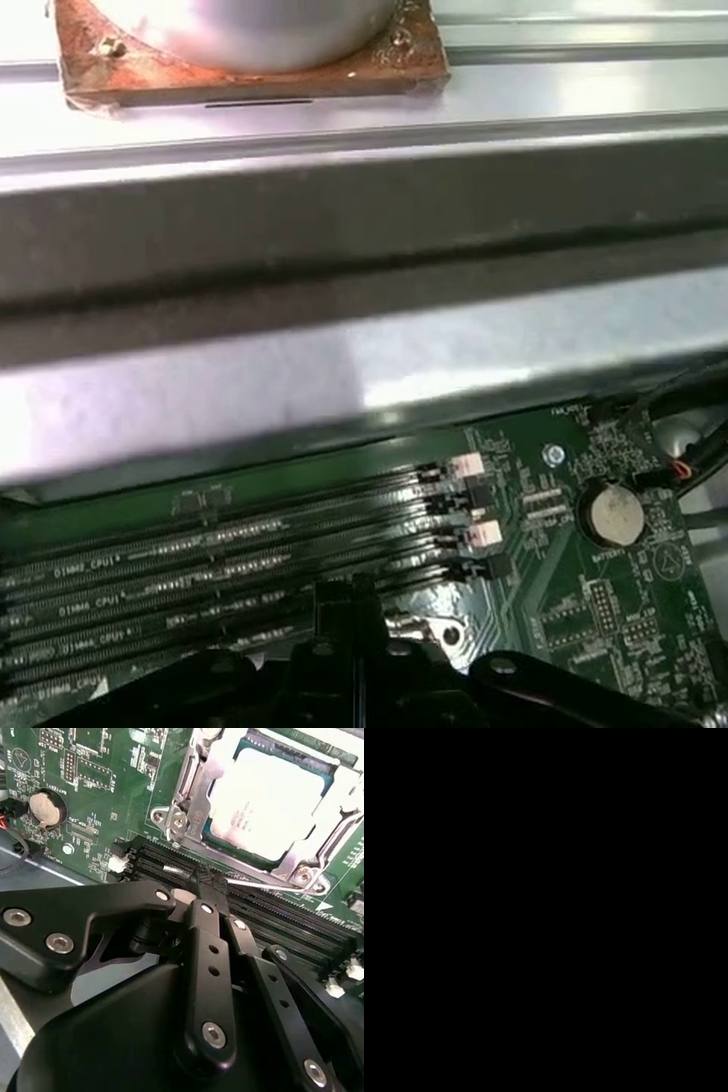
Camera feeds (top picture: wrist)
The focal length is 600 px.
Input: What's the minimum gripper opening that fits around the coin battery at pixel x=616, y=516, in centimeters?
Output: 2.4 cm
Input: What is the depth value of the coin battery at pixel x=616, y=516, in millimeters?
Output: 199 mm
